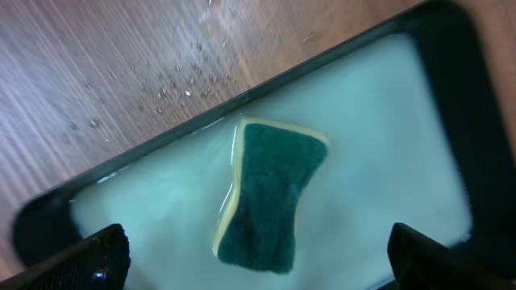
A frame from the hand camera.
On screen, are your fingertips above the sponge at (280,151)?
no
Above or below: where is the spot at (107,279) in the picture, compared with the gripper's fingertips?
below
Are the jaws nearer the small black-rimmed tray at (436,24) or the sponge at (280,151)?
sponge
